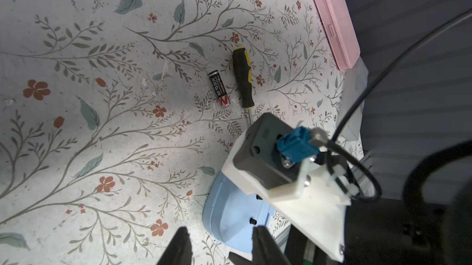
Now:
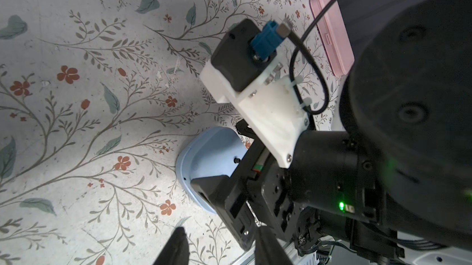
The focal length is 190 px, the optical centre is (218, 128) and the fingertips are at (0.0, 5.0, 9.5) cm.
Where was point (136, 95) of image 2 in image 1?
[118, 107]
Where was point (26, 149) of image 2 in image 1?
out of view
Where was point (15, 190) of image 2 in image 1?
out of view
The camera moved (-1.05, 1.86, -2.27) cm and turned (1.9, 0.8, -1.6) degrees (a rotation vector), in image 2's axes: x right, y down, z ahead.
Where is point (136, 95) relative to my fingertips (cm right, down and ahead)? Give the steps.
In image 1: (118, 107)
Lens distortion: small
Without the rotation = (118, 107) rotated by (-1.9, -0.8, 1.6) degrees = (115, 110)
Shift in x = 115 - 136 = -21 px
Pixels from centre = 115 - 218 = -103 px
Depth = (focal length * move right - pixels from centre * move ahead) / shift = (190 * (-1.05) - (-103) * (-2.27)) / (-21) = (-199.5 - 233.81) / (-21) = -433.31 / (-21) = 20.6 cm
Right of the camera: about -9.0 cm
Down from the camera: about -3.4 cm
Offset = (right, down, depth) - fingertips = (-9.0, -3.4, 20.6) - (0.0, 5.0, 9.5) = (-9.0, -8.4, 11.1) cm
Is that point where the fingertips would close? no
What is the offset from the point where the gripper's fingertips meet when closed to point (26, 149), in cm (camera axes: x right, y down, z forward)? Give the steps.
In image 1: out of view, so can't triangulate
Estimated depth: about 15.9 cm
Right of the camera: about -16.2 cm
Down from the camera: about 1.6 cm
Offset = (right, down, depth) - fingertips = (-16.2, 1.6, 15.9) - (0.0, 5.0, 9.5) = (-16.2, -3.4, 6.4) cm
Is that point where the fingertips would close? no
